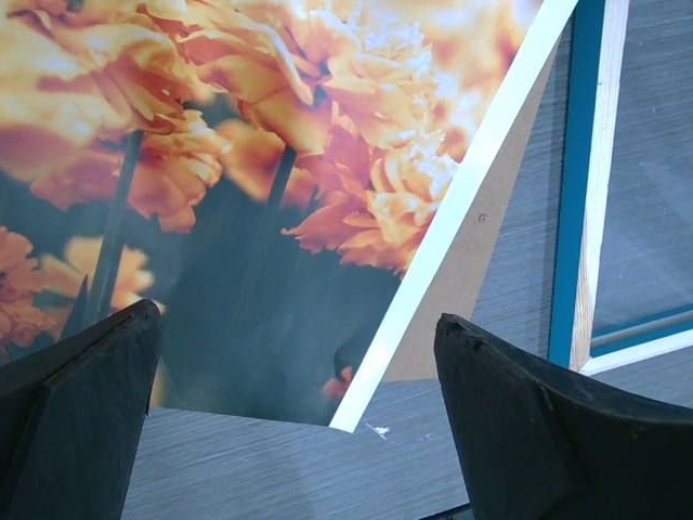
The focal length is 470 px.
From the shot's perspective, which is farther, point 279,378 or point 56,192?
point 279,378

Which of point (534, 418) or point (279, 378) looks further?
point (279, 378)

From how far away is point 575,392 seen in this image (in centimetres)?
8.5

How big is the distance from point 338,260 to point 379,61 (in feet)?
0.32

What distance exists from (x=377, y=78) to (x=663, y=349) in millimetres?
288

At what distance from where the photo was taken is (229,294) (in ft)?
0.79

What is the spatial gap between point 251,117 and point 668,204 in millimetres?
286

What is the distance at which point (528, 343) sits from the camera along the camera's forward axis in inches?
13.19

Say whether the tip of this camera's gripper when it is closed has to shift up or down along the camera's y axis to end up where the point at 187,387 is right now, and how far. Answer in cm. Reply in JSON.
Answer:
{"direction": "down", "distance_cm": 5.4}

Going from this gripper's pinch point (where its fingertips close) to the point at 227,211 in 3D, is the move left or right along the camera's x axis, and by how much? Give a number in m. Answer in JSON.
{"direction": "left", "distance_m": 0.041}

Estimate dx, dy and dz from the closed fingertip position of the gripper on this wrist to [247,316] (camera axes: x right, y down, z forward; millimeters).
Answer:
(-38, 12, 101)

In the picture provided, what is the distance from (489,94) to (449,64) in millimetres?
27

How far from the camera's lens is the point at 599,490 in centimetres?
7.0

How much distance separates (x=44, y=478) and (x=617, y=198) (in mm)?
336

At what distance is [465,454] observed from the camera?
0.12 m

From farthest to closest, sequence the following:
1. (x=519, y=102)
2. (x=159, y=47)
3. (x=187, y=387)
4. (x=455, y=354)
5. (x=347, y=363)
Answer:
(x=347, y=363)
(x=187, y=387)
(x=519, y=102)
(x=159, y=47)
(x=455, y=354)

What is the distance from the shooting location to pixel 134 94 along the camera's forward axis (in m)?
0.18

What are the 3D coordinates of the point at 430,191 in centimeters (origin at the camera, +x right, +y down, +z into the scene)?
(4.2, -3.5, 24.4)

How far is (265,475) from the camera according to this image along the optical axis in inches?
12.06

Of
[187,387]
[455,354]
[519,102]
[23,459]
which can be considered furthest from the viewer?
[187,387]

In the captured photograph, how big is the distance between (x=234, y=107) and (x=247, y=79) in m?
0.01

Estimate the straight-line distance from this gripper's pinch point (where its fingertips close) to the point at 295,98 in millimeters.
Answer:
106

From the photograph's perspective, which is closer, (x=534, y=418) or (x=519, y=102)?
(x=534, y=418)

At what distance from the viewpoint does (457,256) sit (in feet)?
0.88

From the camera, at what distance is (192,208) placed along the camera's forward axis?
0.701 feet

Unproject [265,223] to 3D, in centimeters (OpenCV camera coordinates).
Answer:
(-4.0, -1.8, 22.8)

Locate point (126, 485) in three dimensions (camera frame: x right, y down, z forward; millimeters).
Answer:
(-57, 59, 116)
